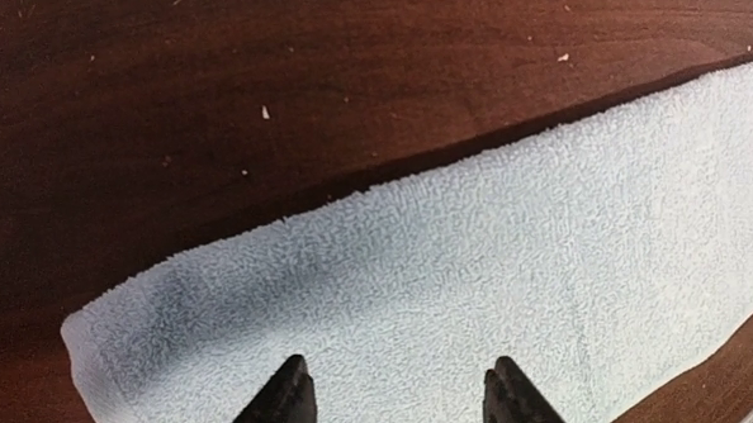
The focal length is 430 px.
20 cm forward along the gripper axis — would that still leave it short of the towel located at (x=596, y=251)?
nope
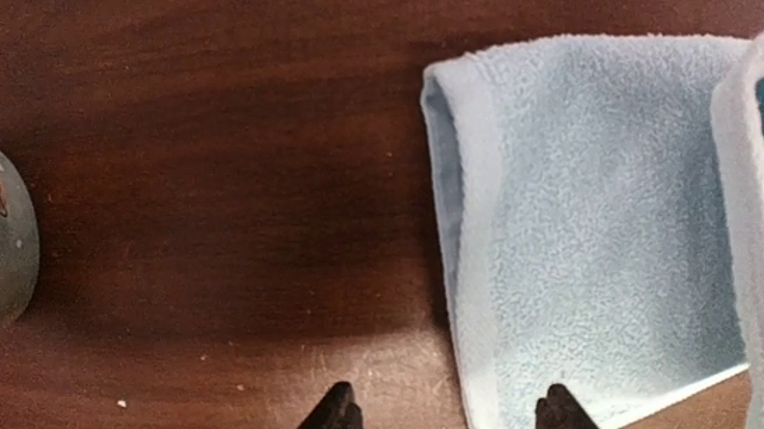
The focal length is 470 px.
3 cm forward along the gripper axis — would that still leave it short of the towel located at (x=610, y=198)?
yep
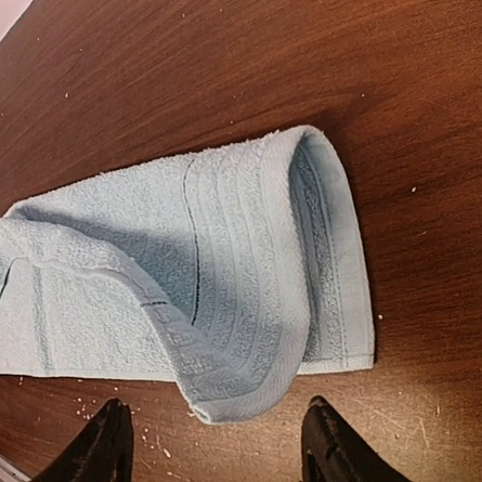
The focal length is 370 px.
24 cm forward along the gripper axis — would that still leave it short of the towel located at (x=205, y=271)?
nope
